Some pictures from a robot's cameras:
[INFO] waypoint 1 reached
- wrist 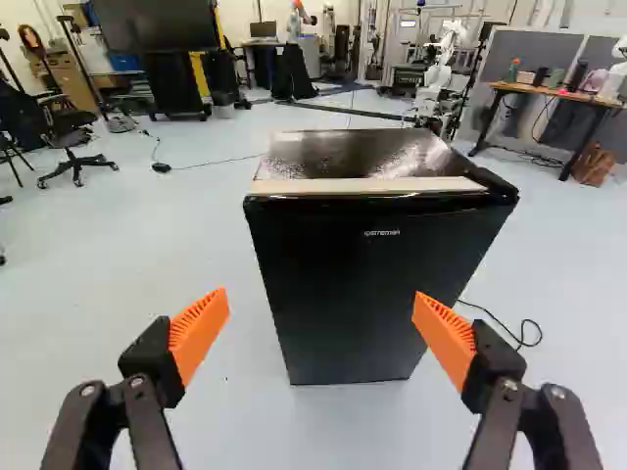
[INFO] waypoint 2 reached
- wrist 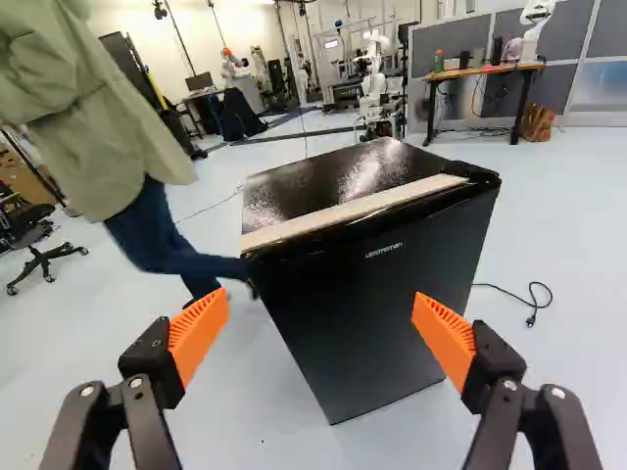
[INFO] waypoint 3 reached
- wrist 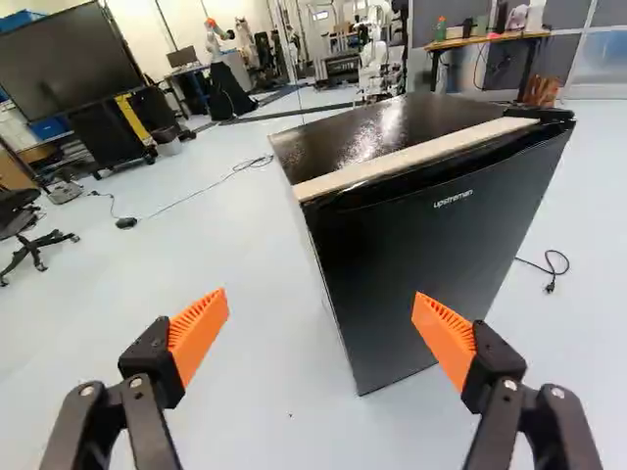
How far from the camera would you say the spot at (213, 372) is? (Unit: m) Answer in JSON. {"estimate_m": 0.97}
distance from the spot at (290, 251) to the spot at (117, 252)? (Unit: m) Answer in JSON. {"estimate_m": 1.47}
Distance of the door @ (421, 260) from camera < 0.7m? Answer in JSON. {"estimate": true}
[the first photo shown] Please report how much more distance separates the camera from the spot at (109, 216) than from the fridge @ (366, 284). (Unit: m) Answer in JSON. {"estimate_m": 1.20}
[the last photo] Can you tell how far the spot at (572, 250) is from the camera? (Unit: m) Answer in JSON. {"estimate_m": 1.10}
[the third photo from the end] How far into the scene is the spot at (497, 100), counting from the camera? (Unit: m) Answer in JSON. {"estimate_m": 2.40}
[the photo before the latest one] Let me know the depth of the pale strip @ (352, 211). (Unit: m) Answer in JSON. {"estimate_m": 0.42}
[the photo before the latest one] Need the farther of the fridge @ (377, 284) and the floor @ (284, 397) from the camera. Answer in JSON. {"estimate": "floor"}
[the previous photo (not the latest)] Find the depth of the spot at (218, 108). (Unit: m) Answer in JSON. {"estimate_m": 5.24}
